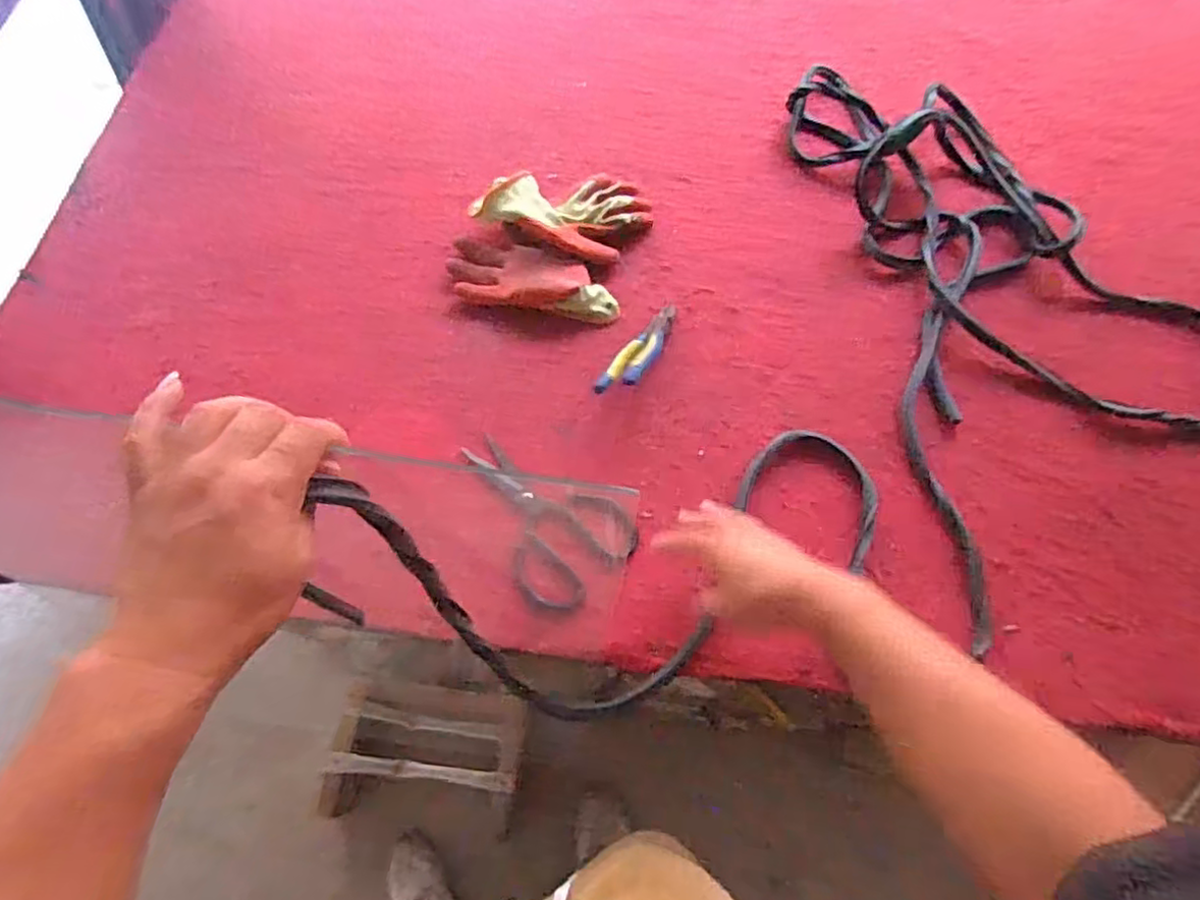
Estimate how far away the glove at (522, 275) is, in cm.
85.0
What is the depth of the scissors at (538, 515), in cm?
74.3
